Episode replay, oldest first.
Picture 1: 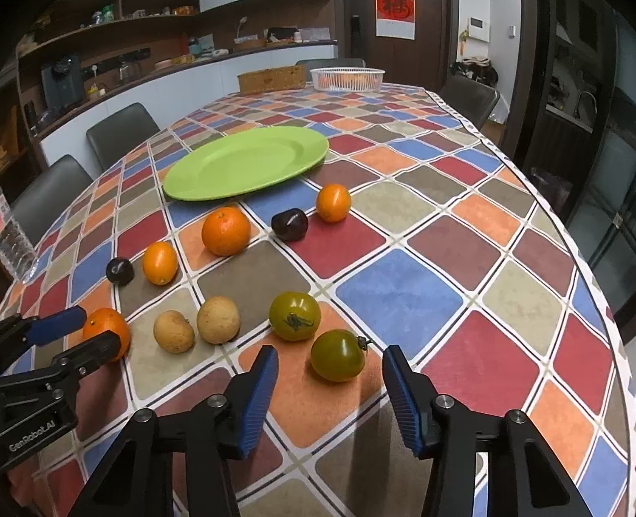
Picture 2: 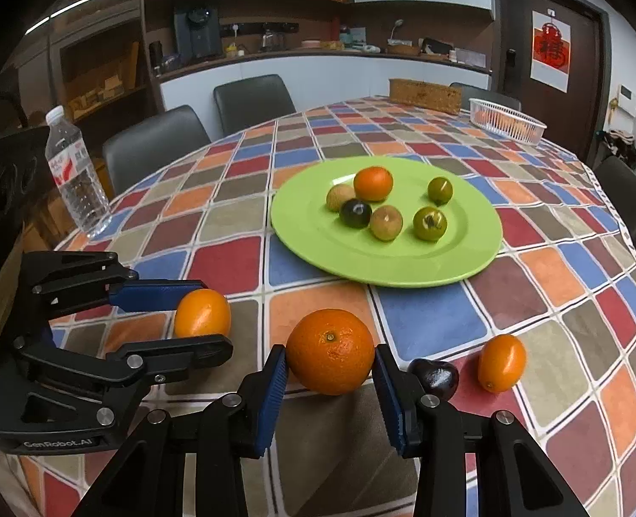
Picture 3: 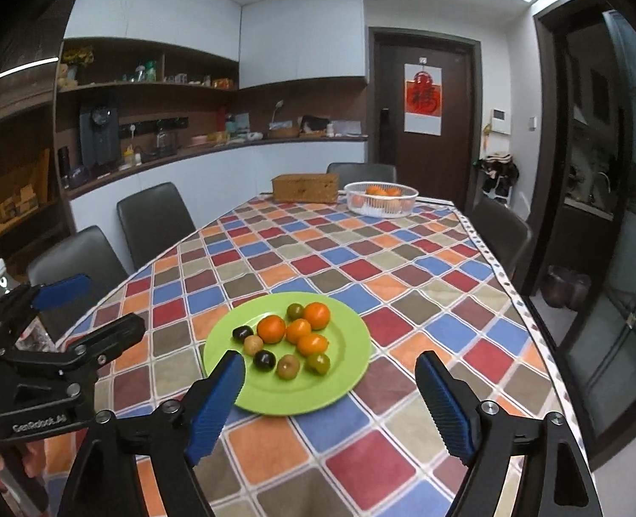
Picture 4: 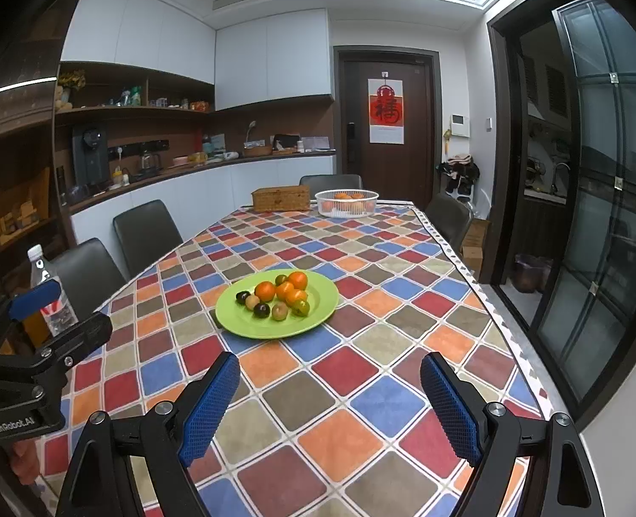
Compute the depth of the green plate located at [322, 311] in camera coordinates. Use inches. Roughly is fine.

about 17 inches

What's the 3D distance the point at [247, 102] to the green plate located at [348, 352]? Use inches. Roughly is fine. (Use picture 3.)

about 99 inches

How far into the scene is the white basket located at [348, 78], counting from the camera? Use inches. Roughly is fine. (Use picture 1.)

about 28 inches

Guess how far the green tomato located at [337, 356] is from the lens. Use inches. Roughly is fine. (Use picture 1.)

about 5 inches

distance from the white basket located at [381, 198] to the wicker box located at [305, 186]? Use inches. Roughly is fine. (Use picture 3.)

about 13 inches

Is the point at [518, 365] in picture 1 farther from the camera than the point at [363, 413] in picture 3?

no

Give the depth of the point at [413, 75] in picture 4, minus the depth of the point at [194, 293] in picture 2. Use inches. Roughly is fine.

74 inches

